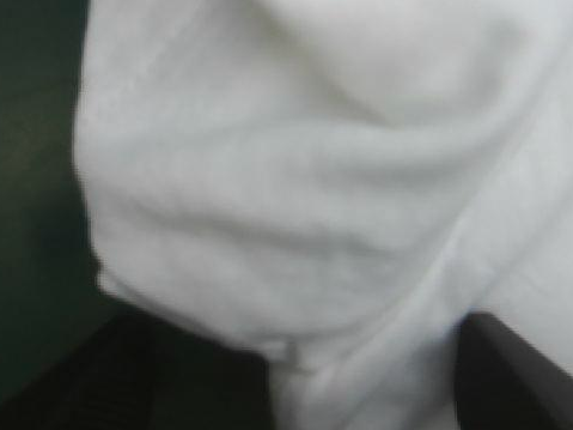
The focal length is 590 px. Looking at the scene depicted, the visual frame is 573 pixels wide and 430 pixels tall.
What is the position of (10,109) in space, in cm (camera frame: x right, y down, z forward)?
(-4.3, -1.7, 9.5)

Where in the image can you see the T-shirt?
(381, 181)

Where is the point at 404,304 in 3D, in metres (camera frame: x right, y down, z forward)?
(0.021, 0.016, 0.104)

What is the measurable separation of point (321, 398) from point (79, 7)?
0.073 metres

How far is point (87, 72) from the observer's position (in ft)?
0.301

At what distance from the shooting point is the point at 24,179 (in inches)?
3.90

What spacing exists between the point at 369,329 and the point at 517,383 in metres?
0.025

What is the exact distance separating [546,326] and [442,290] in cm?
2.3

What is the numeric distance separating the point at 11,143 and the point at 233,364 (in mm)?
55

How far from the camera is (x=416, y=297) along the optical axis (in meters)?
0.105

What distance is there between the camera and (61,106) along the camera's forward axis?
0.311 ft

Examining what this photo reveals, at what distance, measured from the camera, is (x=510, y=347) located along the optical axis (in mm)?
99

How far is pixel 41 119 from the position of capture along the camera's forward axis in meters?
0.095

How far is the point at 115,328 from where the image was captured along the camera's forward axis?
10.7 centimetres

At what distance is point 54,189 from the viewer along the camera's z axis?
100 millimetres
